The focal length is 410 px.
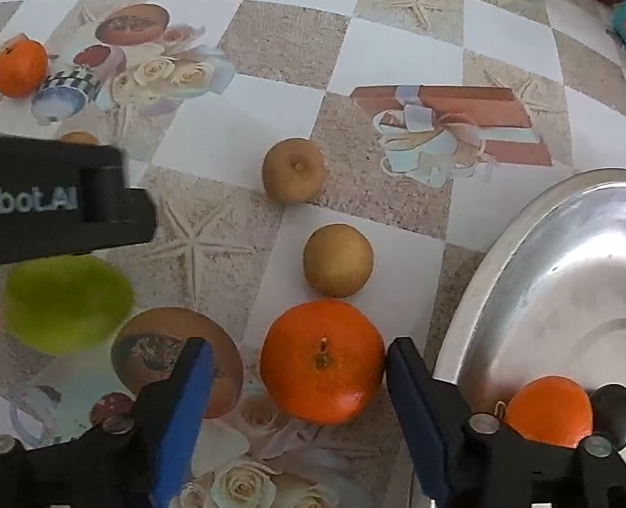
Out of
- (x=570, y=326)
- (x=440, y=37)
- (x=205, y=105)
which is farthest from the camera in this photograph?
(x=440, y=37)

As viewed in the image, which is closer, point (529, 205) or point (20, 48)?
point (529, 205)

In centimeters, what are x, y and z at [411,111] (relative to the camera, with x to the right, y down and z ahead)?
(4.7, -6.8, 18.2)

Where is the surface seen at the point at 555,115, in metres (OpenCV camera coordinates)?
(0.135, -0.075, 0.186)

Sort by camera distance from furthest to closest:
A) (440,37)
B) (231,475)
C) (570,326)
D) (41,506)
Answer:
(440,37)
(570,326)
(231,475)
(41,506)

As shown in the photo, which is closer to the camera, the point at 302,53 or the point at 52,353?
the point at 52,353

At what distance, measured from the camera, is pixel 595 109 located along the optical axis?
0.628ft

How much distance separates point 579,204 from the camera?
13.7 centimetres

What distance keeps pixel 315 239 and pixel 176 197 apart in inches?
2.62

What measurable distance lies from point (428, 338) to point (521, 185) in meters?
0.087

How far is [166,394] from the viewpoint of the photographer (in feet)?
0.276

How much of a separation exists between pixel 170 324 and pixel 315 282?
0.059 m

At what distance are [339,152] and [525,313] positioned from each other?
0.344ft

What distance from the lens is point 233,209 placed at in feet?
0.536

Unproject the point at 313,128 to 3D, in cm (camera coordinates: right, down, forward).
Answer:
(0.1, -5.7, 17.7)

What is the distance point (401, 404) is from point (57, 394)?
131mm

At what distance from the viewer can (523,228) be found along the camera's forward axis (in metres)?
0.128

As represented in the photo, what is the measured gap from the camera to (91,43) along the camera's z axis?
200 mm

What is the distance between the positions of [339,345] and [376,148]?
97 mm

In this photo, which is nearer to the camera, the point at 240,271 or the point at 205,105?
the point at 240,271

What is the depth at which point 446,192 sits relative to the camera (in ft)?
0.553

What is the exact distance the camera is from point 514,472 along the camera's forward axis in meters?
0.061

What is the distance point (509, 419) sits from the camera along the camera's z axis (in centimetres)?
12.0
